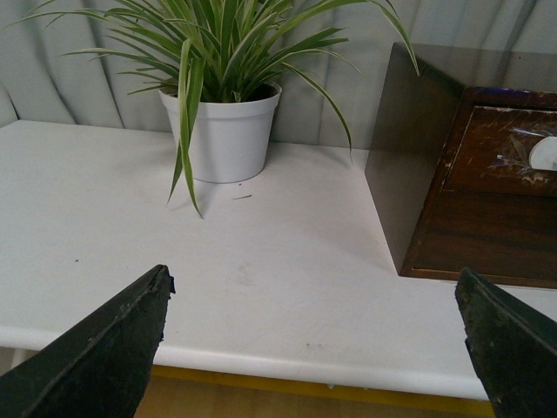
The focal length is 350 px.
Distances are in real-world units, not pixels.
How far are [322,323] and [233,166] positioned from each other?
292mm

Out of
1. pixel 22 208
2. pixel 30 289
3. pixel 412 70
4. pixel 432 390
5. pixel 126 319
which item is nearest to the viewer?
pixel 126 319

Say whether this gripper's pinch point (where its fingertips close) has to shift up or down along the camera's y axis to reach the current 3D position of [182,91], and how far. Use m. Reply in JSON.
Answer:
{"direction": "up", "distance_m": 0.162}

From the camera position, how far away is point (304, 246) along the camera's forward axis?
42.9 centimetres

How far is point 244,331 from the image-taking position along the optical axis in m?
0.320

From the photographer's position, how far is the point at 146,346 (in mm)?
85

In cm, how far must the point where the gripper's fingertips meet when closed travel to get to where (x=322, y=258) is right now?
31.5

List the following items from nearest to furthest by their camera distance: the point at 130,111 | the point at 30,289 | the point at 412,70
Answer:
the point at 30,289
the point at 412,70
the point at 130,111

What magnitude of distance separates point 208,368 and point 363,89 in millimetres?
520

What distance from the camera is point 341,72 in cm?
60.0

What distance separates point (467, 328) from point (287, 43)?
570 millimetres

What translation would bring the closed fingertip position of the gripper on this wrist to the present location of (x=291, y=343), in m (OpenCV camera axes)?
(0.001, 0.097, 0.209)

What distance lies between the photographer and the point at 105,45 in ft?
2.021

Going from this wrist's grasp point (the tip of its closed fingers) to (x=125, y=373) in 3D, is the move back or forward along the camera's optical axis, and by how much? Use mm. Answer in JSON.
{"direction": "back", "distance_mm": 25}

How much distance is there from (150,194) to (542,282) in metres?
0.509

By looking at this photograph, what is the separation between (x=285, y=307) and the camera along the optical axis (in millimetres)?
345

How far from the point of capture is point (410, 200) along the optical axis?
37.1 centimetres

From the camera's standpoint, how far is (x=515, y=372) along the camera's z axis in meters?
0.077

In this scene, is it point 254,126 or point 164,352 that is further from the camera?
point 254,126

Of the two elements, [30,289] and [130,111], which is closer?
[30,289]

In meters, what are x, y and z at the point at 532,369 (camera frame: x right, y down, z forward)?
(0.053, 0.033, 0.072)

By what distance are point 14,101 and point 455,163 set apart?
0.832 metres

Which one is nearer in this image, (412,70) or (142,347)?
(142,347)

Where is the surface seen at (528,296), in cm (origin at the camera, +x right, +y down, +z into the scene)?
(26.9, 8.8, 36.9)

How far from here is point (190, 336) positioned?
0.312m

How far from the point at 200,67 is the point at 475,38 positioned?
43.2cm

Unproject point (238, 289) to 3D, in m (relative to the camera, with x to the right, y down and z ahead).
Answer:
(-0.041, 0.079, 0.364)
